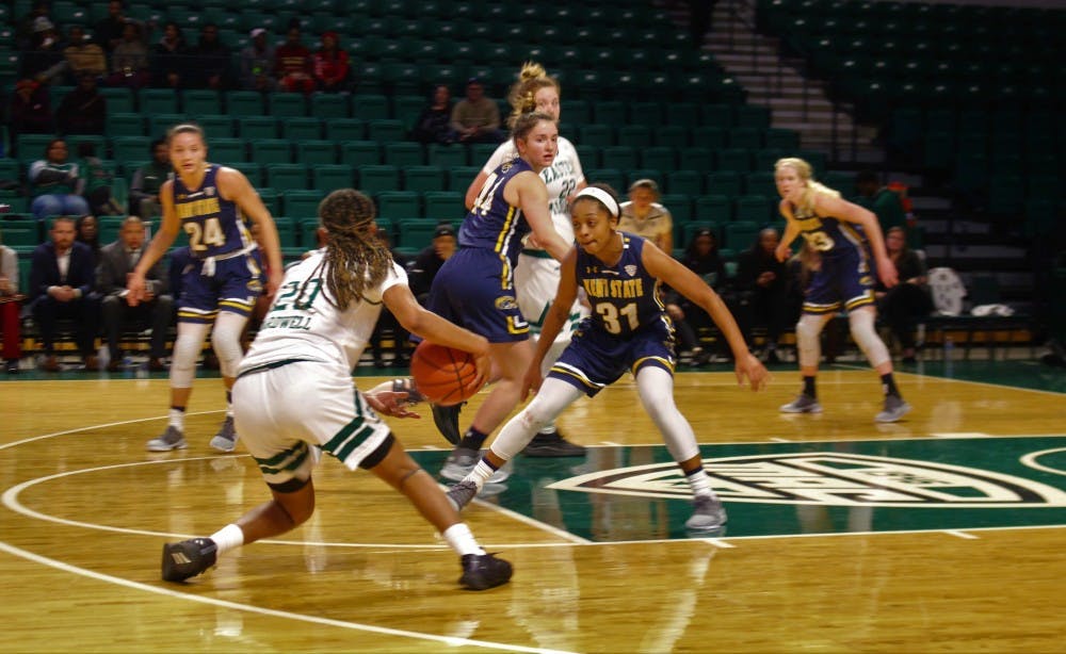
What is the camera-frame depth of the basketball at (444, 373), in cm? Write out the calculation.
Edges: (410, 373), (478, 373)
Actual size across the line of sight ~ 26.4 cm
Size in the image = 478 - 410 = 68 px
Focal length ~ 1290 px
Distance = focal length * actual size / size in the image = 1290 * 26.4 / 68 = 500.8 cm
